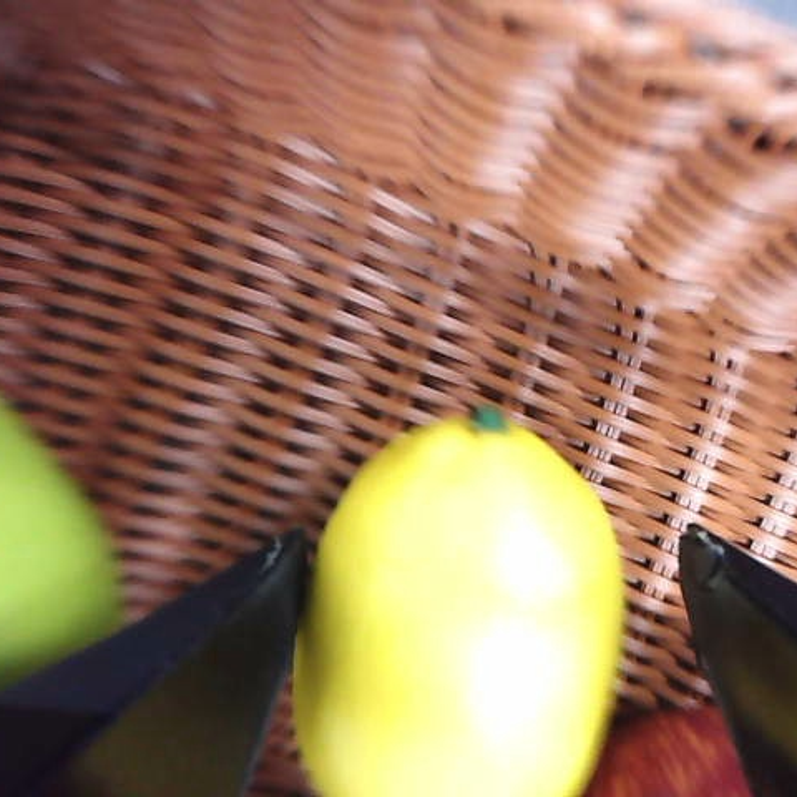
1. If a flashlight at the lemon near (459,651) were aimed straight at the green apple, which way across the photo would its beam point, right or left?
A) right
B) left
B
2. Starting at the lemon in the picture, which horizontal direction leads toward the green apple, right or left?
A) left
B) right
A
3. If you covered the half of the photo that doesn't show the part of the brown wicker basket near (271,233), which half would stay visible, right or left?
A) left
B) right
A
